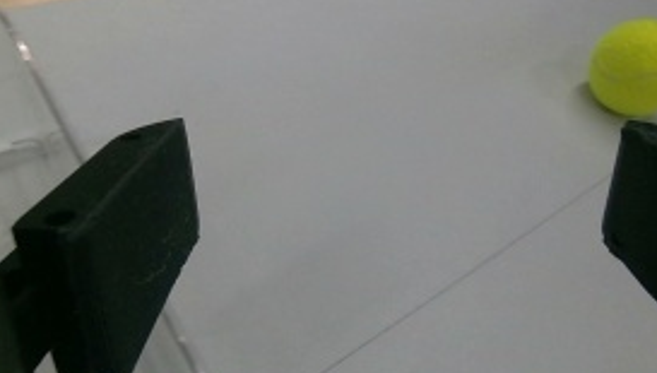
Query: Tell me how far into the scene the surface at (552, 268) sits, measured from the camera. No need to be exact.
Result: 11 inches
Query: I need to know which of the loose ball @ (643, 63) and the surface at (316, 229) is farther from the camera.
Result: the loose ball @ (643, 63)
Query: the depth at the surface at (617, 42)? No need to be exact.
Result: 13 inches
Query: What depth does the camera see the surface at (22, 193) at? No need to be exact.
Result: 10 inches
